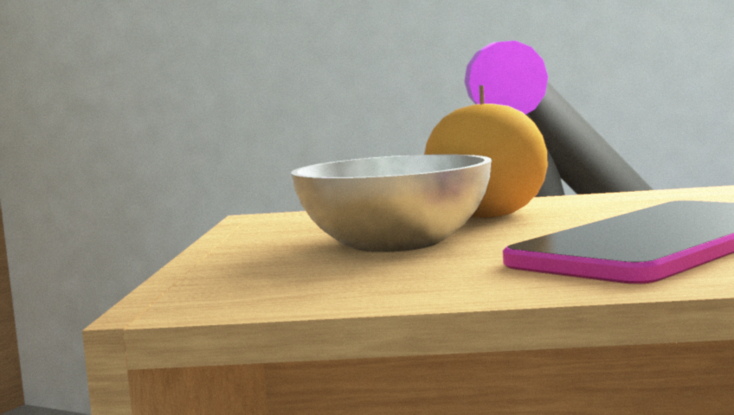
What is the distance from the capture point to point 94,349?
1.120 feet

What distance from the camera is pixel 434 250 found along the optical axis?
447 millimetres

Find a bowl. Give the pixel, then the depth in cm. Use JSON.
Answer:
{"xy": [393, 199], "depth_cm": 42.1}

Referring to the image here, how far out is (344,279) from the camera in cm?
39.7

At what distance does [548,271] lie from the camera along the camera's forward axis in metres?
0.38

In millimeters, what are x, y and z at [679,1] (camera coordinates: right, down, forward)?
(904, -598, 2848)

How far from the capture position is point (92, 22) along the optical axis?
3.97 meters

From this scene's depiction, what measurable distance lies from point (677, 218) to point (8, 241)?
14.266ft

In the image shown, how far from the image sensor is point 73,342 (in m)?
4.31

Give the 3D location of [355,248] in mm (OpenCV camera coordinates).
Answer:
(-5, 19, 458)

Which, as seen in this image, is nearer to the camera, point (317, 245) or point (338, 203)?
point (338, 203)

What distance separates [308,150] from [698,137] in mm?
1362

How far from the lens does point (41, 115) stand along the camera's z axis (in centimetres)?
419.2

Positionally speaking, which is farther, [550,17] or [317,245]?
[550,17]

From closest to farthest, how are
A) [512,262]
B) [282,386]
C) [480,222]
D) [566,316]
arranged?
[566,316]
[512,262]
[480,222]
[282,386]

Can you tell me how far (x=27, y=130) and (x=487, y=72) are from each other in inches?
142.67

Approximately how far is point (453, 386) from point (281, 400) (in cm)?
10.7

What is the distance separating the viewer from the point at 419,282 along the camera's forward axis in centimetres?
38.3
